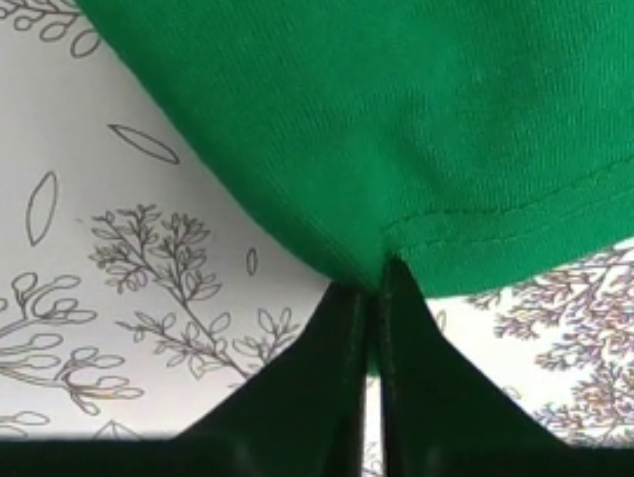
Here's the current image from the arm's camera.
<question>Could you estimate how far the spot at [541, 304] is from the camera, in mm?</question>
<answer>164</answer>
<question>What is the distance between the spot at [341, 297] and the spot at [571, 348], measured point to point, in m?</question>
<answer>0.069</answer>
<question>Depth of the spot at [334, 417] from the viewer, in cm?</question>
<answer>8.6</answer>
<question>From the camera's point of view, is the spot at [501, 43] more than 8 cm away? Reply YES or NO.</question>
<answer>YES</answer>
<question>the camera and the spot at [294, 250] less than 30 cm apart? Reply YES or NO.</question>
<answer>YES</answer>
